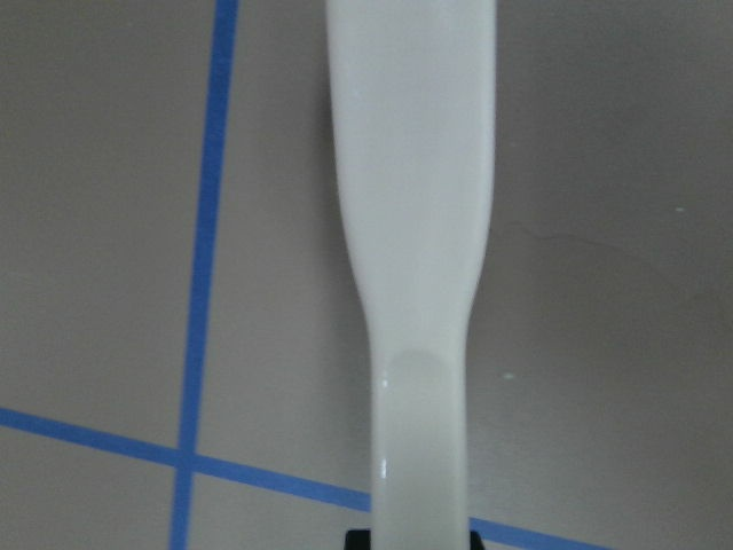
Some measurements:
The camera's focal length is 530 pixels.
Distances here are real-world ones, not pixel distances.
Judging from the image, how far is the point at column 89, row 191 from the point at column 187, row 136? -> Looks like 5.6 cm.
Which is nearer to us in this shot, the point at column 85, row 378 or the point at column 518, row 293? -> The point at column 518, row 293 is closest.
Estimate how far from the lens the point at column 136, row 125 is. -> Depth: 24.1 cm.
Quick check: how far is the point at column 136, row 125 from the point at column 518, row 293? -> About 18.7 cm apart.
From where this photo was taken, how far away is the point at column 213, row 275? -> Estimated at 24.9 cm.
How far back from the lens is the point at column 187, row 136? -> 23.8 cm.
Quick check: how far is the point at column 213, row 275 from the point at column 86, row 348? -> About 8.0 cm.
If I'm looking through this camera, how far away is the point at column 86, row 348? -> Estimated at 26.6 cm.
